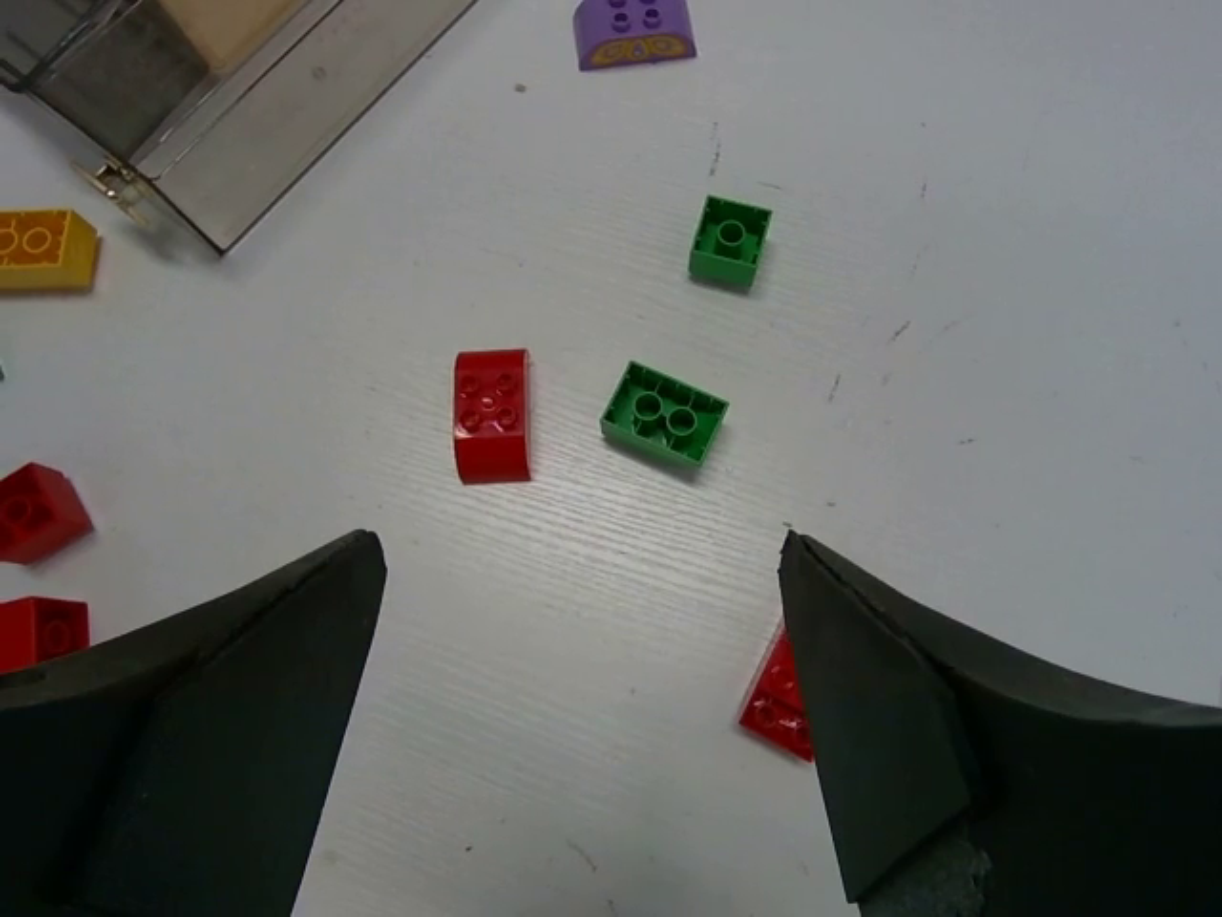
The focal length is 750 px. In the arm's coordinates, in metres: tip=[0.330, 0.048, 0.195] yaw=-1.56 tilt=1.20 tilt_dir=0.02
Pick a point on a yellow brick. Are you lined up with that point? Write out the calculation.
Yellow brick: at (48, 247)
Where the gripper would land if lowered straight down: (607, 635)
Error right in the image ~ -0.269 m
Error up in the image ~ 0.178 m
Image right, in the arm's axes = (cos(yaw), sin(yaw)) = (cos(-1.56), sin(-1.56)) = (0.011, -1.000)
Image up, in the arm's axes = (-sin(yaw), cos(yaw)) = (1.000, 0.011)
Move = error right * image right + error up * image up = -0.269 * (0.011, -1.000) + 0.178 * (1.000, 0.011) = (0.175, 0.271) m
Target = tip + move = (0.330, 0.048) + (0.175, 0.271) = (0.505, 0.319) m
Length of the move = sqrt(0.175**2 + 0.271**2) = 0.323 m
Lined up (within 0.02 m)? 0.323 >= 0.02, so no
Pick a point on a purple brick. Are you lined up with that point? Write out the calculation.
Purple brick: at (617, 33)
Where the gripper would land if lowered straight down: (607, 635)
Error right in the image ~ 0.003 m
Error up in the image ~ 0.300 m
Image right, in the arm's axes = (cos(yaw), sin(yaw)) = (cos(-1.56), sin(-1.56)) = (0.011, -1.000)
Image up, in the arm's axes = (-sin(yaw), cos(yaw)) = (1.000, 0.011)
Move = error right * image right + error up * image up = 0.003 * (0.011, -1.000) + 0.300 * (1.000, 0.011) = (0.300, 0.000) m
Target = tip + move = (0.330, 0.048) + (0.300, 0.000) = (0.630, 0.048) m
Length of the move = sqrt(0.300**2 + 0.000**2) = 0.300 m
Lined up (within 0.02 m)? 0.300 >= 0.02, so no
